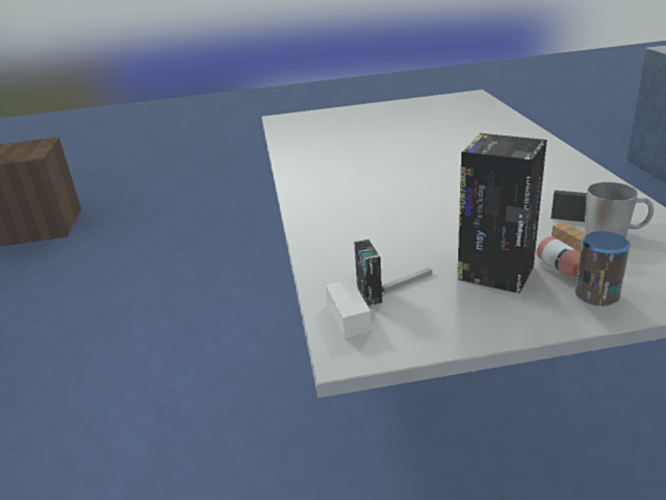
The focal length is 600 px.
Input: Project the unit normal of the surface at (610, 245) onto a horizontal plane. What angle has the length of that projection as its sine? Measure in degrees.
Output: 1
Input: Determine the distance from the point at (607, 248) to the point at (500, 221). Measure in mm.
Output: 174
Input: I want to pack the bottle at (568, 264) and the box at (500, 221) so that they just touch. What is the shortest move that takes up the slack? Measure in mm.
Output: 15
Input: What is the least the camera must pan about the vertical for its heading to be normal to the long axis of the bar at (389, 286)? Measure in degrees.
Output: 30
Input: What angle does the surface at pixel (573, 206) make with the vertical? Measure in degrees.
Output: 0
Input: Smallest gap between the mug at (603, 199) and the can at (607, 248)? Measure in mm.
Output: 147
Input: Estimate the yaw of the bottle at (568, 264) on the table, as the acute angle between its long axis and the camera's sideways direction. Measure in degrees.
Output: 66
